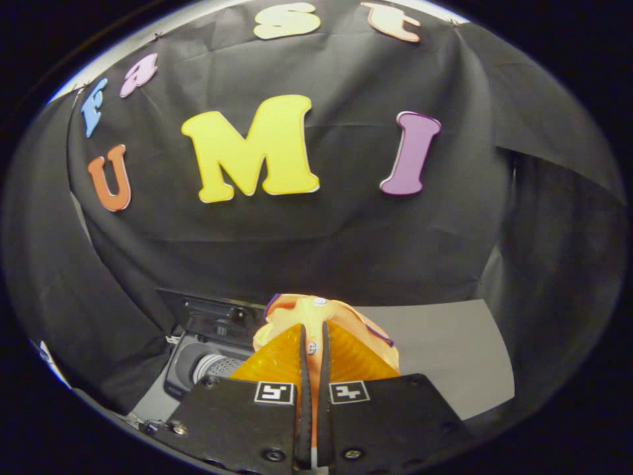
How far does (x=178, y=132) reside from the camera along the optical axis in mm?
434

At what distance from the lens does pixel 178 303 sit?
41.2 centimetres

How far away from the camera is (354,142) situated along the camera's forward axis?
47.0cm

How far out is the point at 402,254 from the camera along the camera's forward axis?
0.666 meters

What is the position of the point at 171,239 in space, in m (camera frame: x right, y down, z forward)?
(-0.550, 0.005, 0.667)

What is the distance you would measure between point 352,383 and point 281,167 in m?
0.530

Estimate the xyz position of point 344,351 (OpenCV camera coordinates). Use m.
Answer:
(0.015, 0.070, 0.098)

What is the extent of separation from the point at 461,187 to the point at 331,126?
0.413 m

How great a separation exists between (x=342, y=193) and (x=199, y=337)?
635mm

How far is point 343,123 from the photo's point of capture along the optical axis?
0.440 m

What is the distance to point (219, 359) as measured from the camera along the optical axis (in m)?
0.517

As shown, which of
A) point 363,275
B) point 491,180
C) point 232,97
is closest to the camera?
point 232,97

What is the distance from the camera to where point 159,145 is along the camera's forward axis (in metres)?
0.452

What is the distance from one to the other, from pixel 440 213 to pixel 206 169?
69.8 centimetres

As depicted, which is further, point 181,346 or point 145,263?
point 145,263

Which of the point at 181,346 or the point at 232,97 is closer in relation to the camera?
the point at 232,97

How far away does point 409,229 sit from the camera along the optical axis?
0.614 meters
